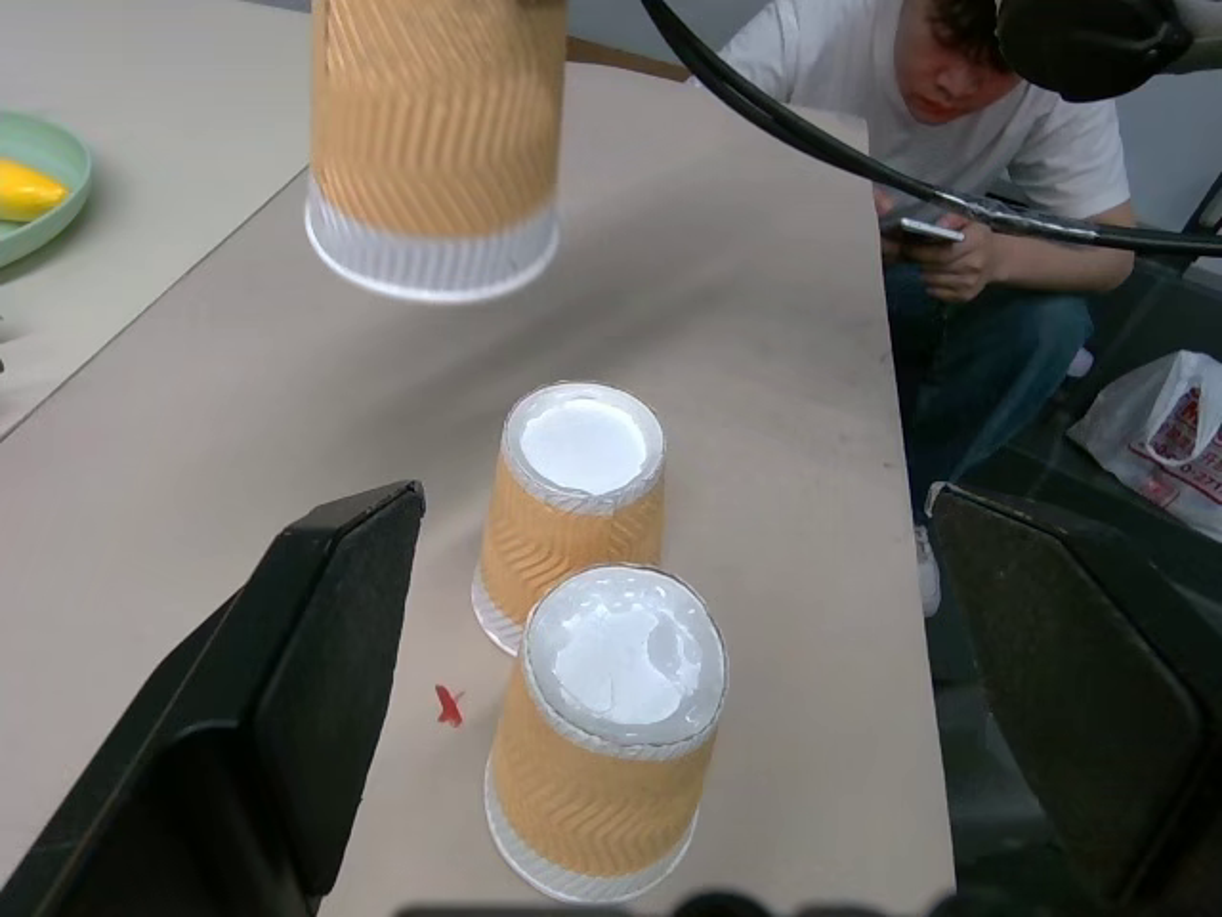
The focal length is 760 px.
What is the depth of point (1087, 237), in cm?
30.9
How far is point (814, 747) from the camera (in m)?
0.26
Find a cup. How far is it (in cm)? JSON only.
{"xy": [600, 755], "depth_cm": 17.3}
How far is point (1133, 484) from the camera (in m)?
1.24
